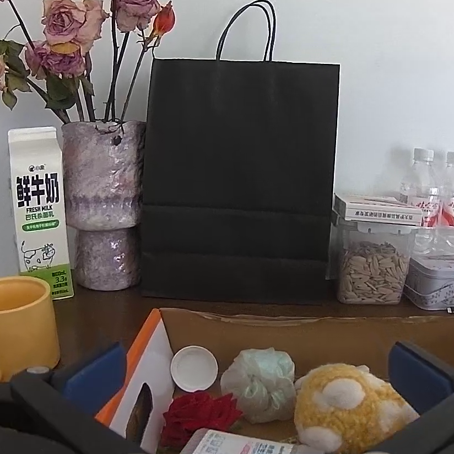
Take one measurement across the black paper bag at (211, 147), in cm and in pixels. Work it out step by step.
Real span ≈ 24.8 cm
Opposite edges: (145, 144), (334, 155)
Apparent span = sqrt((334 - 145)^2 + (155 - 144)^2) = 189 px
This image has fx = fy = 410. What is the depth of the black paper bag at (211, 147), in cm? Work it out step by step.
Depth = focal length * real span / apparent span = 410 * 24.8 / 189 = 53.8 cm
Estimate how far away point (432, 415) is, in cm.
7.2
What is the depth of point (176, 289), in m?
0.561
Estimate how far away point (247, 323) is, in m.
0.358
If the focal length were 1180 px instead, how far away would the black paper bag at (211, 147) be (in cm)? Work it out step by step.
Depth = focal length * real span / apparent span = 1180 * 24.8 / 189 = 154.8 cm
